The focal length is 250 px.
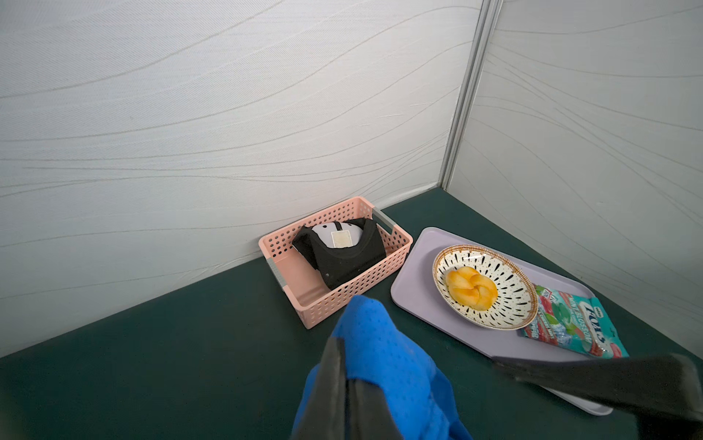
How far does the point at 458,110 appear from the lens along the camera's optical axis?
0.756 meters

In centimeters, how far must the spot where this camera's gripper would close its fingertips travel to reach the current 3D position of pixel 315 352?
40.6

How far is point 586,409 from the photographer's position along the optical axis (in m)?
0.382

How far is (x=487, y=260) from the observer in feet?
1.895

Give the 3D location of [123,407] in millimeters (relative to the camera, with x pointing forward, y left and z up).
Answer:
(388, 353, -288)

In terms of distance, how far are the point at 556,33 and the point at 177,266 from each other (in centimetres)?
93.8

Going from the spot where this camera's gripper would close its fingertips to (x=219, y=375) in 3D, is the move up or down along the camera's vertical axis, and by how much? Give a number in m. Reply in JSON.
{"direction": "down", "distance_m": 0.210}

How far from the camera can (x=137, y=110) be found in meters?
0.363

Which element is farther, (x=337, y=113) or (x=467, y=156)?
(x=467, y=156)

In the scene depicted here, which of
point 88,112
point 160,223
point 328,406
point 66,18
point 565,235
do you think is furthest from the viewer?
point 565,235

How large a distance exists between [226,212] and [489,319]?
57.5 centimetres

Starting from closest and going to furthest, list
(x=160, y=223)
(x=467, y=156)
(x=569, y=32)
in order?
(x=160, y=223) → (x=569, y=32) → (x=467, y=156)

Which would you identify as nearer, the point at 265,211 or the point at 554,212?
the point at 265,211

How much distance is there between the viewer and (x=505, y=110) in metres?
0.660

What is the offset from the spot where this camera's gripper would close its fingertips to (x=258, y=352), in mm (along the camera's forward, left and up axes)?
(354, 162, -189)

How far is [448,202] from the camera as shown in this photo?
79.7 cm

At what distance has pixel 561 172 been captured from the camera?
1.929 ft

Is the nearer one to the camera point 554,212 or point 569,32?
point 569,32

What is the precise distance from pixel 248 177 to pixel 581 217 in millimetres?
765

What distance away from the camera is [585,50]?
0.495m

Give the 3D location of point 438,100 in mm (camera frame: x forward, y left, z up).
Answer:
(698, -258, 298)

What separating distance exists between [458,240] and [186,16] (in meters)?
0.689

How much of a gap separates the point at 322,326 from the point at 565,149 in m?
0.659

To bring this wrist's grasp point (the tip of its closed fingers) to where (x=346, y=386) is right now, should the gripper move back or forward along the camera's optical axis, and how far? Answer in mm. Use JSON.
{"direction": "back", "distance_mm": 23}

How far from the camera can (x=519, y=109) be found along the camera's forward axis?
0.631 metres

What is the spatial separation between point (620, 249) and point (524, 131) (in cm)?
31.8

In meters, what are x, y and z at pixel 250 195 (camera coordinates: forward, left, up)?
(0.544, 0.213, 0.035)
